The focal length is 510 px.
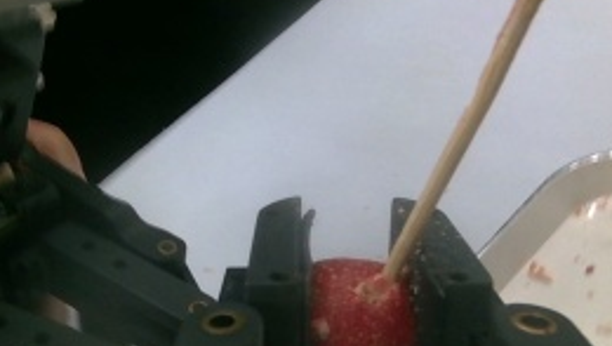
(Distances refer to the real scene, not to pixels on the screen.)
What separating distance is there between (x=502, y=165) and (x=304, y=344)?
0.645 feet

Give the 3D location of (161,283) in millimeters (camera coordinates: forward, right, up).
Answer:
(121, -35, -27)

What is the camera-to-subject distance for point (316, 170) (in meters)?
0.32

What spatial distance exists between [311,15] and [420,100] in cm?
21.4

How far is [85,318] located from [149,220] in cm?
24.9

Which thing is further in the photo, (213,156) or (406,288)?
(213,156)

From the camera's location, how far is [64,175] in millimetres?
135

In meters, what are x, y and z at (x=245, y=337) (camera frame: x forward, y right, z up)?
(0.064, -0.008, -0.021)

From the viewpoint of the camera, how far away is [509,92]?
28.1 centimetres

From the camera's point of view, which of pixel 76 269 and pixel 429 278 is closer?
pixel 429 278

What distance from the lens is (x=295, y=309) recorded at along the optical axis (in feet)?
0.24

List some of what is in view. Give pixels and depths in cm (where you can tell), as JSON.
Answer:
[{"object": "strawberry", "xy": [358, 344], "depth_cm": 7.8}, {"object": "skewer", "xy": [486, 92]}]

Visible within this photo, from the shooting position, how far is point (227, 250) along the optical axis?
302 mm

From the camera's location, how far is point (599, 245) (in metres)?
0.19

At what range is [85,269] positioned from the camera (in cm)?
12.1

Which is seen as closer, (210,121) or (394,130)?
(394,130)

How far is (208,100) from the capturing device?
1.540 ft

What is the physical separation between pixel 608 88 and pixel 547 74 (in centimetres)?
3.4
